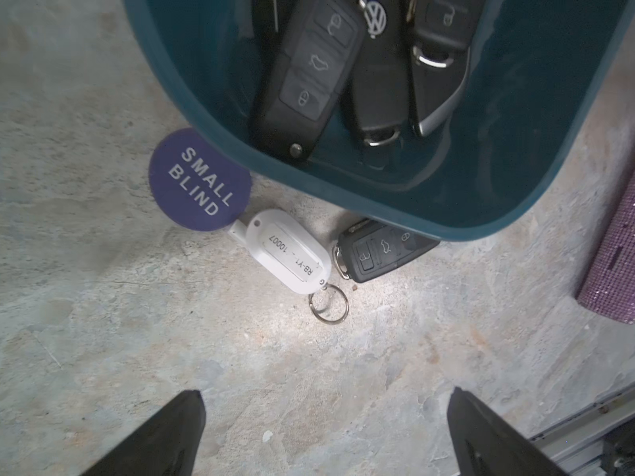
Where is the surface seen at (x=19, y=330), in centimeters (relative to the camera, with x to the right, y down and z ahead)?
(-14.5, 4.2, 13.4)

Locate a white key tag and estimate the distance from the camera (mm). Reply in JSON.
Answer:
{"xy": [289, 250], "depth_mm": 144}

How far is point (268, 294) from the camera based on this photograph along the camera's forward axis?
159mm

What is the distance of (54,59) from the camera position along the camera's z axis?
4.59 inches

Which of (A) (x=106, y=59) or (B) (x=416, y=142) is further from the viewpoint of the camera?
(B) (x=416, y=142)

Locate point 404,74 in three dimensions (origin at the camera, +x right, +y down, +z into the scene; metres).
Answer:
(0.043, -0.075, 0.133)

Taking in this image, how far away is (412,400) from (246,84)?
0.234 metres

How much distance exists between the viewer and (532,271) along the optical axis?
8.13 inches

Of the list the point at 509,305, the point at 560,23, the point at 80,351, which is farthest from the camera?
the point at 509,305

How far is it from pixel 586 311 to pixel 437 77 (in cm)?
25.7

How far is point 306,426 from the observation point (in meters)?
0.188

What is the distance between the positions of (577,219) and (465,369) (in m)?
0.144

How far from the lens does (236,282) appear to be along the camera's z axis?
0.504 ft

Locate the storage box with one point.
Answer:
[368, 207]

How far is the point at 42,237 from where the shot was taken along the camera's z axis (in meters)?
0.128

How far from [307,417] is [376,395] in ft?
0.174

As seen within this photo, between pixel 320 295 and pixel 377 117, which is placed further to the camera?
pixel 320 295

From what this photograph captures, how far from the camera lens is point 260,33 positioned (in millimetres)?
126

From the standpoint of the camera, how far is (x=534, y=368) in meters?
0.235
